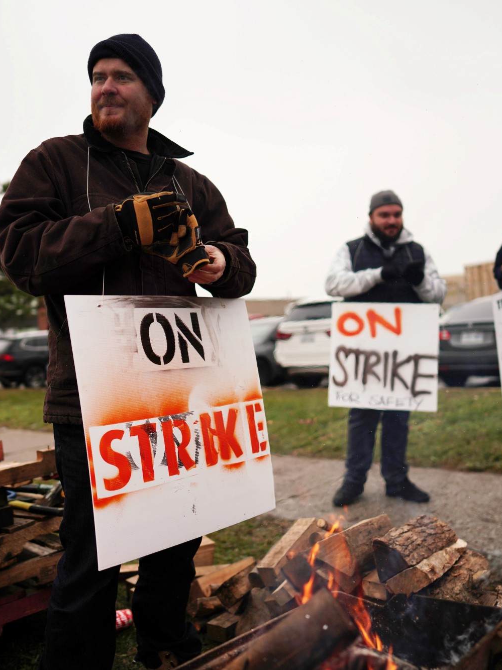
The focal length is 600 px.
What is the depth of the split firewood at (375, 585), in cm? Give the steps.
Edges: (368, 572), (386, 600)
Real size ≈ 12.8 cm
Size in pixels = √((386 − 368)² + (600 − 572)²) = 33 px
Distance from the camera = focal length × real size / size in pixels = 600 × 12.8 / 33 = 232.7 cm
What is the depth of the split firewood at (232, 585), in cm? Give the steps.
Edges: (252, 558), (224, 606)
Real size ≈ 24.1 cm
Size in pixels = √((252 − 224)² + (606 − 558)²) = 56 px
Distance from the camera = focal length × real size / size in pixels = 600 × 24.1 / 56 = 258.2 cm
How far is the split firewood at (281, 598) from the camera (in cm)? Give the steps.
Edges: (271, 615), (298, 592)
Real size ≈ 13.9 cm
Size in pixels = √((298 − 271)² + (615 − 592)²) = 35 px
Distance from the camera = focal length × real size / size in pixels = 600 × 13.9 / 35 = 238.3 cm
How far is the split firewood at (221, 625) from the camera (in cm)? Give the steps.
Edges: (206, 626), (236, 626)
Real size ≈ 12.3 cm
Size in pixels = 236 − 206 = 30 px
Distance from the camera = focal length × real size / size in pixels = 600 × 12.3 / 30 = 246.0 cm
